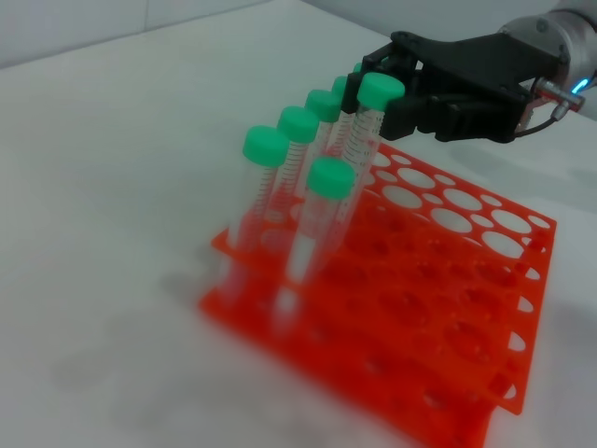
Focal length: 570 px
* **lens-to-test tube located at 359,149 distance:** 30.0 centimeters
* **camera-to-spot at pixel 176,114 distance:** 50.0 centimeters
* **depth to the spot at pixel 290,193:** 31.9 centimeters
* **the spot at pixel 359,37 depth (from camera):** 84.0 centimeters
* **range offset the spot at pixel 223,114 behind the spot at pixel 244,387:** 23.5 centimeters
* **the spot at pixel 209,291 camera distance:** 33.7 centimeters
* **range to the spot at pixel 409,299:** 31.9 centimeters
